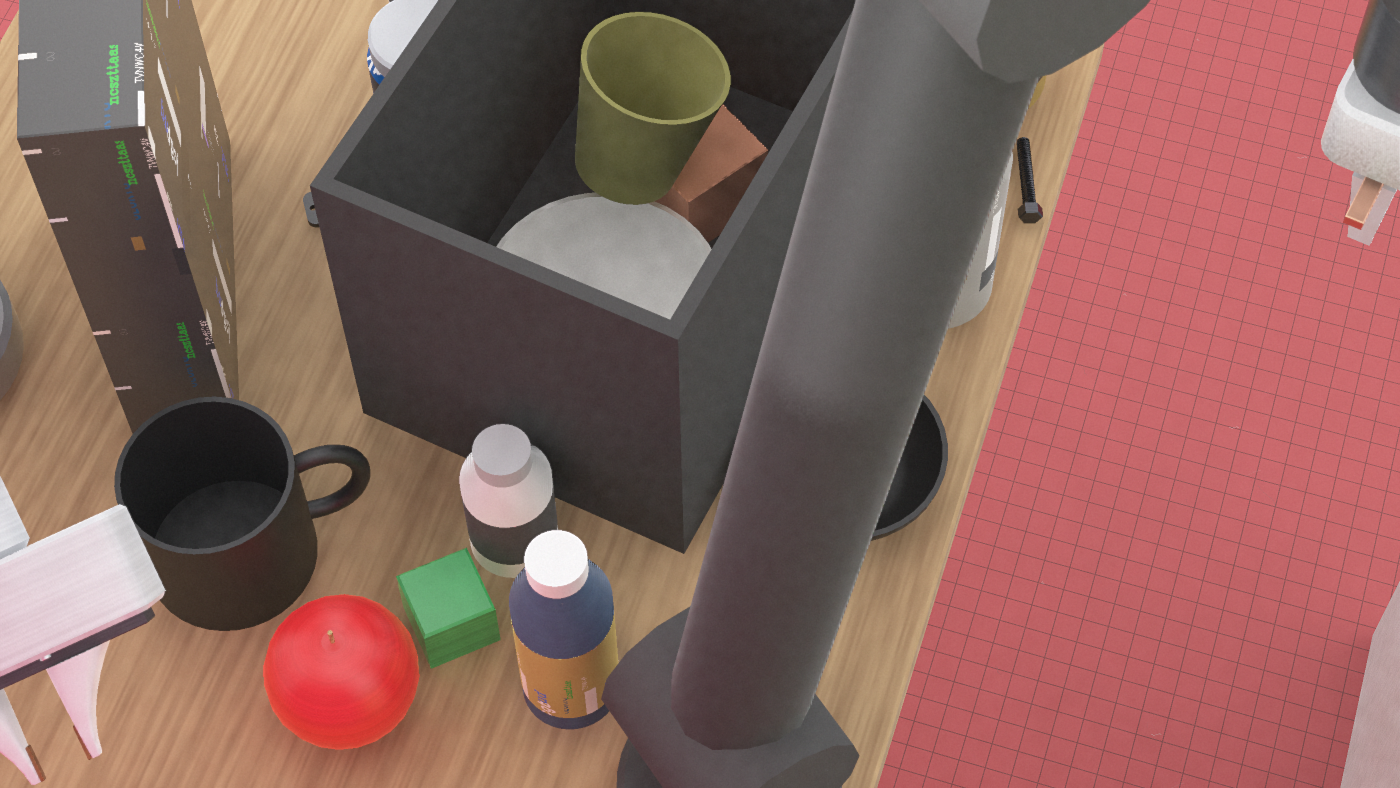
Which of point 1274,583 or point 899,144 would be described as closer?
point 899,144

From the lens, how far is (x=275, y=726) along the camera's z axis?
4.483ft

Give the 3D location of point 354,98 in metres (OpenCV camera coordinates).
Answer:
(-0.207, -0.177, 1.573)

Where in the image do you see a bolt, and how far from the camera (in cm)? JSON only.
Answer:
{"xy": [1027, 184], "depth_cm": 152.6}

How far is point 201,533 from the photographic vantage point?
142.0 cm

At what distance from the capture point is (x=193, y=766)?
1.356 m

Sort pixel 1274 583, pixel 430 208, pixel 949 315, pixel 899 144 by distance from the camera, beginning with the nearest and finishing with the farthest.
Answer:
pixel 899 144, pixel 949 315, pixel 430 208, pixel 1274 583

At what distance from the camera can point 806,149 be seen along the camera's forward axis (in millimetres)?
1313

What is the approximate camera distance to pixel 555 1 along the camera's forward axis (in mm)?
1464

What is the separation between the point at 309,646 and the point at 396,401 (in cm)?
17.2

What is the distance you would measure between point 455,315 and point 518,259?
7.6cm

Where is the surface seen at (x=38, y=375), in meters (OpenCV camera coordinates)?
(-0.372, -0.010, 1.476)

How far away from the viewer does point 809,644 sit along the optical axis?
3.731 feet

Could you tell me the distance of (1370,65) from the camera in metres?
1.117

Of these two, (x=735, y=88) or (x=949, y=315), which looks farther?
(x=735, y=88)

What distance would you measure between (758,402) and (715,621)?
0.148 m

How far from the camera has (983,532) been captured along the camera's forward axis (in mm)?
2187

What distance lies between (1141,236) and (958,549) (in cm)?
36.0

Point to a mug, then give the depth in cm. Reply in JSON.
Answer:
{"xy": [219, 499], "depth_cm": 143.1}
